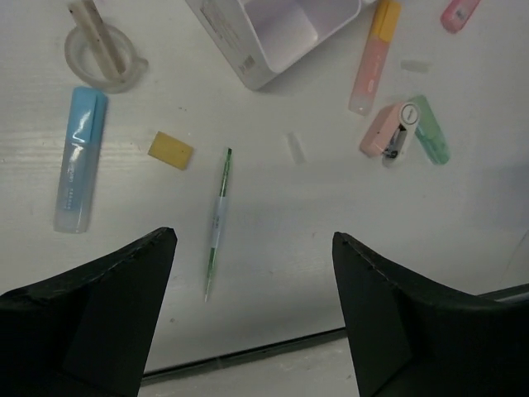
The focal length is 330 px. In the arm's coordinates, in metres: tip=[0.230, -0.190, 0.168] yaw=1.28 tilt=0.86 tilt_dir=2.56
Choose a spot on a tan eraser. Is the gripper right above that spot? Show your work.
Tan eraser: pixel (171, 150)
Where the gripper would land: (202, 207)
Error right in the image ≈ -0.028 m
Error up in the image ≈ 0.051 m
Image right, in the arm's axes = (cos(yaw), sin(yaw)) = (cos(1.28), sin(1.28)) = (0.287, 0.958)
Image up, in the arm's axes = (-sin(yaw), cos(yaw)) = (-0.958, 0.287)
Move = error right · image right + error up · image up = -0.028 · (0.287, 0.958) + 0.051 · (-0.958, 0.287) = (-0.057, -0.012) m
Target = tip + move = (0.230, -0.190) + (-0.057, -0.012) = (0.173, -0.202) m
Distance to move = √((-0.057)² + (-0.012)²) = 0.058 m
Lined up (within 0.02 m)? 0.058 ≥ 0.02, so no
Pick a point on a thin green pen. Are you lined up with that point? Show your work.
Thin green pen: pixel (216, 222)
Where the gripper would land: (202, 207)
Error right in the image ≈ 0.013 m
Error up in the image ≈ -0.013 m
Image right, in the arm's axes = (cos(yaw), sin(yaw)) = (cos(1.28), sin(1.28)) = (0.287, 0.958)
Image up, in the arm's axes = (-sin(yaw), cos(yaw)) = (-0.958, 0.287)
Move = error right · image right + error up · image up = 0.013 · (0.287, 0.958) + (-0.013) · (-0.958, 0.287) = (0.016, 0.009) m
Target = tip + move = (0.230, -0.190) + (0.016, 0.009) = (0.246, -0.181) m
Distance to move = √(0.016² + 0.009²) = 0.018 m
Lined up (within 0.02 m)? 0.018 < 0.02, so yes
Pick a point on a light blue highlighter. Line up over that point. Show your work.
Light blue highlighter: pixel (78, 158)
Where the gripper would land: (202, 207)
Error right in the image ≈ -0.099 m
Error up in the image ≈ 0.042 m
Image right, in the arm's axes = (cos(yaw), sin(yaw)) = (cos(1.28), sin(1.28)) = (0.287, 0.958)
Image up, in the arm's axes = (-sin(yaw), cos(yaw)) = (-0.958, 0.287)
Move = error right · image right + error up · image up = -0.099 · (0.287, 0.958) + 0.042 · (-0.958, 0.287) = (-0.069, -0.083) m
Target = tip + move = (0.230, -0.190) + (-0.069, -0.083) = (0.161, -0.273) m
Distance to move = √((-0.069)² + (-0.083)²) = 0.108 m
Lined up already (within 0.02 m)? 0.108 ≥ 0.02, so no
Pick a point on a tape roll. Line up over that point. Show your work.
Tape roll: pixel (75, 59)
Where the gripper would land: (202, 207)
Error right in the image ≈ -0.099 m
Error up in the image ≈ 0.117 m
Image right, in the arm's axes = (cos(yaw), sin(yaw)) = (cos(1.28), sin(1.28)) = (0.287, 0.958)
Image up, in the arm's axes = (-sin(yaw), cos(yaw)) = (-0.958, 0.287)
Move = error right · image right + error up · image up = -0.099 · (0.287, 0.958) + 0.117 · (-0.958, 0.287) = (-0.140, -0.061) m
Target = tip + move = (0.230, -0.190) + (-0.140, -0.061) = (0.090, -0.251) m
Distance to move = √((-0.140)² + (-0.061)²) = 0.153 m
Lined up already (within 0.02 m)? 0.153 ≥ 0.02, so no
